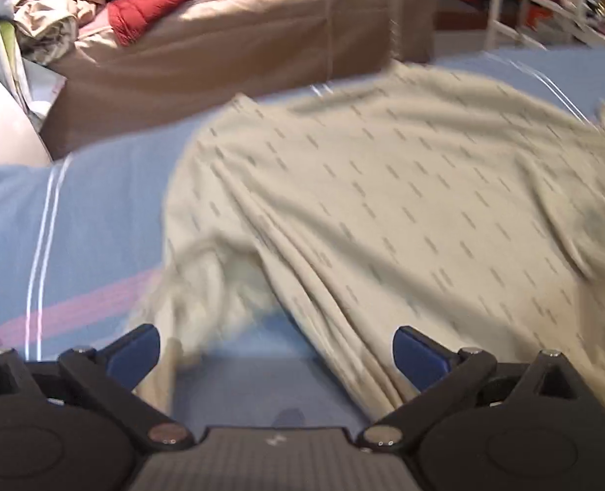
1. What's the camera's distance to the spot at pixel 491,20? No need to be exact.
0.93 m
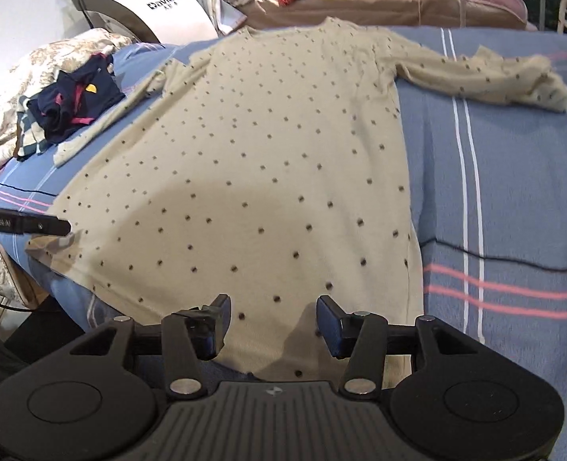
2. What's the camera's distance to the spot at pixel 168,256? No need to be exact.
0.22 m
